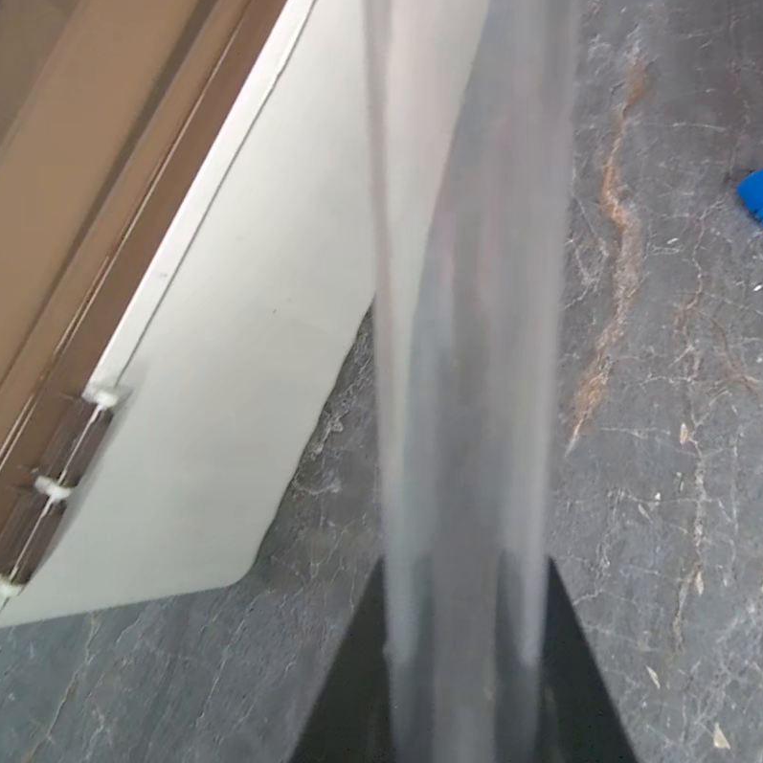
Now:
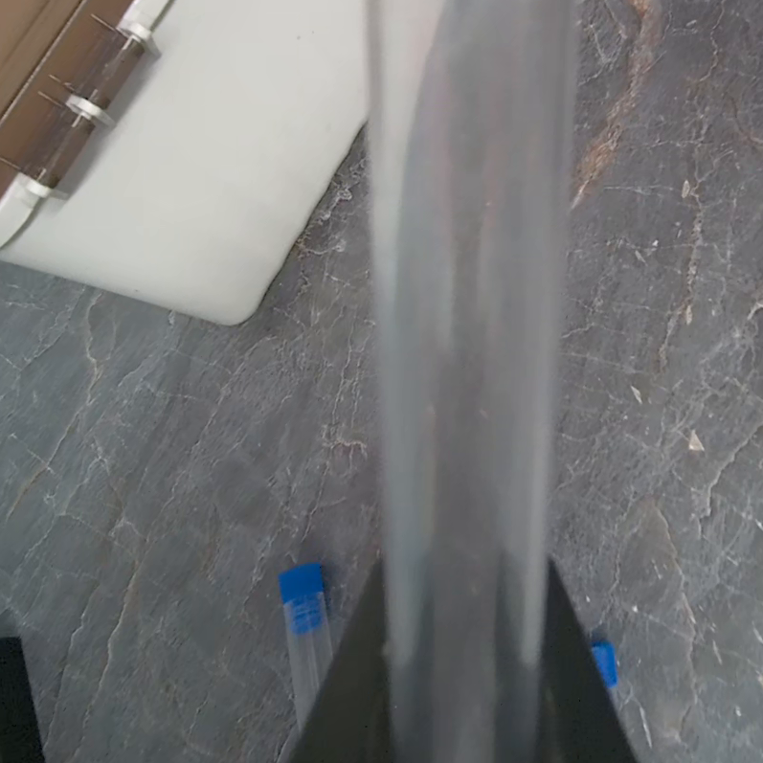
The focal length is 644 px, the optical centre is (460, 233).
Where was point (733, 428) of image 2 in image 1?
[758, 723]
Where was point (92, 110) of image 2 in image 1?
[61, 494]
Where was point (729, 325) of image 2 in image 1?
[743, 598]
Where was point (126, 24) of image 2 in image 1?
[92, 392]
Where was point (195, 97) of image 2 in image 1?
[172, 413]
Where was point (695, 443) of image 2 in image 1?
[720, 740]
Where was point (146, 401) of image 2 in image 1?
[147, 661]
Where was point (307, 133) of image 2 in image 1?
[292, 387]
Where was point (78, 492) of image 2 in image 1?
out of view
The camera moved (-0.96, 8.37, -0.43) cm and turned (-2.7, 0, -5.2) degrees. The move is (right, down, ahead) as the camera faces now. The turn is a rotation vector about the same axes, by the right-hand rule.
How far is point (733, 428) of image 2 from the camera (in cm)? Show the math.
In image 1: (758, 723)
Lens distortion: small, but non-square pixels can throw off triangulation
Depth by eye ~ 21.7 cm
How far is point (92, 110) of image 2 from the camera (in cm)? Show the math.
In image 1: (61, 494)
Lens distortion: small, but non-square pixels can throw off triangulation
Depth by eye ~ 18.8 cm
